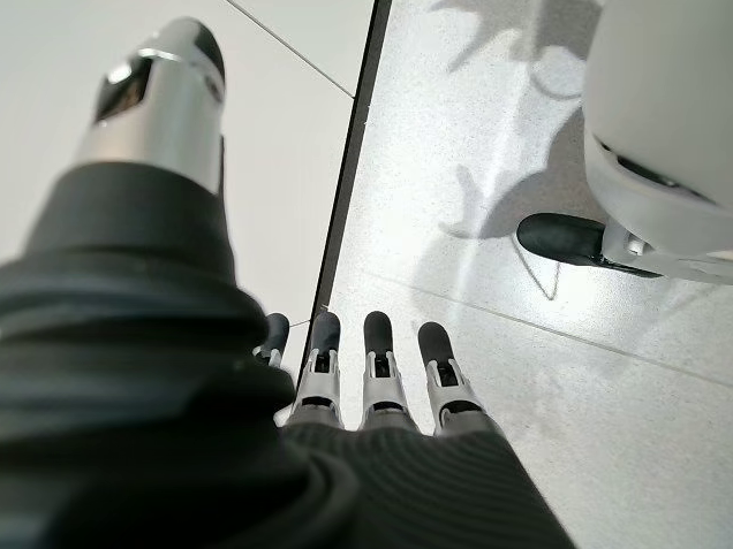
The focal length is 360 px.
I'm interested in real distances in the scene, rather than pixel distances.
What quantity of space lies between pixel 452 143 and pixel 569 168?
0.622 feet

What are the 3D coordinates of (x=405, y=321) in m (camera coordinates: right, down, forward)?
(0.074, 0.091, 0.720)

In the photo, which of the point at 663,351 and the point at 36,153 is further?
the point at 663,351

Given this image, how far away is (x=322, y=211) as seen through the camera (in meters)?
0.625

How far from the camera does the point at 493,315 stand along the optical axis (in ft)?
2.186

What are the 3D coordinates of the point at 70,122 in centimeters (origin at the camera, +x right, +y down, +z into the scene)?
(-23.8, -12.3, 27.5)

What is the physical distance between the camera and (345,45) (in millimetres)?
558

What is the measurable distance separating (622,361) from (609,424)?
10.1 centimetres

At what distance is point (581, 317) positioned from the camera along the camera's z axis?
2.039 feet

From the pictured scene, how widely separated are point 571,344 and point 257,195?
54.6 centimetres

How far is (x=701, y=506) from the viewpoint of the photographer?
0.592 metres

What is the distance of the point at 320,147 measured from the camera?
57.3cm

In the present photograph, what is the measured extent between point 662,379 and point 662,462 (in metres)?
0.125

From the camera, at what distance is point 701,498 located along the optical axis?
591 millimetres

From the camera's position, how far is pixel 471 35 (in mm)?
635

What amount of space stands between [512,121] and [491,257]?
0.232 meters

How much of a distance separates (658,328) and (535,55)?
465 mm

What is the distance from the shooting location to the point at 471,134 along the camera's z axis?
649 millimetres

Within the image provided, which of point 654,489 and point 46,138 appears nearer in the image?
point 46,138

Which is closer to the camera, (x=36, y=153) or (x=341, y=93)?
(x=36, y=153)

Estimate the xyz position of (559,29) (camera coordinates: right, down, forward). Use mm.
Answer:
(306, -393, 593)
